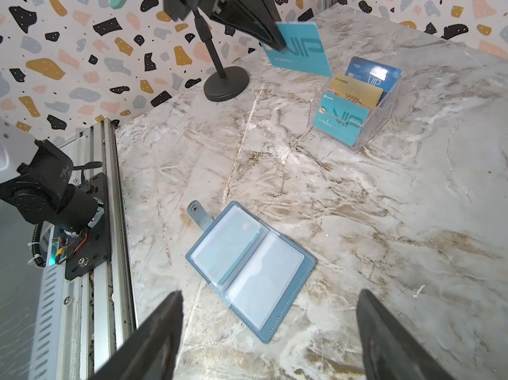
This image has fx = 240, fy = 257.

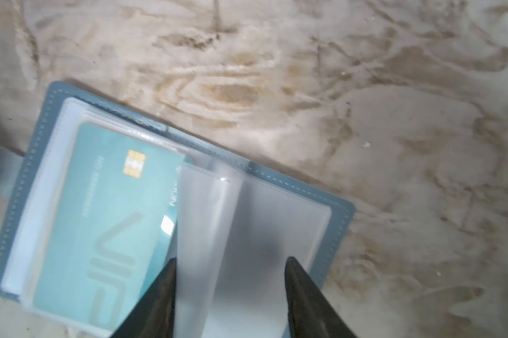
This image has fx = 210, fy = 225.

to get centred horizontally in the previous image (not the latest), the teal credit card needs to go left.
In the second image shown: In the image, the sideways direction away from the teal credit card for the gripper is right.
